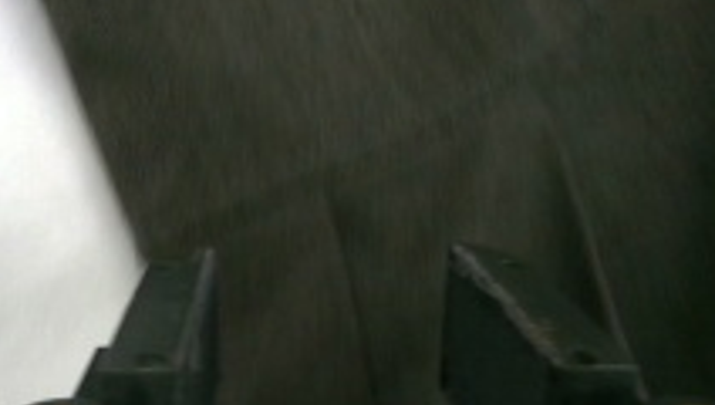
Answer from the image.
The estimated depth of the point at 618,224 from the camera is 16.5cm.
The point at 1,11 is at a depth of 15.0cm.
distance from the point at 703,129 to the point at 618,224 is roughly 3.0cm
